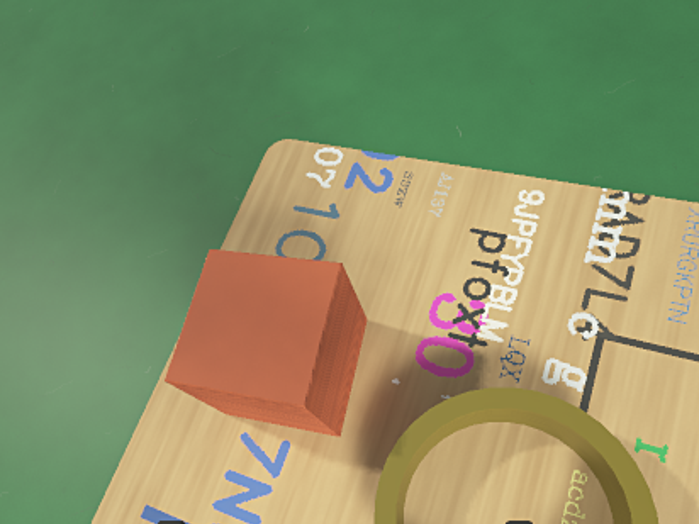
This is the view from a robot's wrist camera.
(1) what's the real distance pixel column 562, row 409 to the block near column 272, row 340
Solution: approx. 10.5 centimetres
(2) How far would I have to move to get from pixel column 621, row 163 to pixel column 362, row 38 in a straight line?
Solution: approx. 16.1 centimetres
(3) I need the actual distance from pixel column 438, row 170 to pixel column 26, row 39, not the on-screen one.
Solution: approx. 31.8 centimetres
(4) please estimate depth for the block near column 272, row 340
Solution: approx. 18.6 centimetres
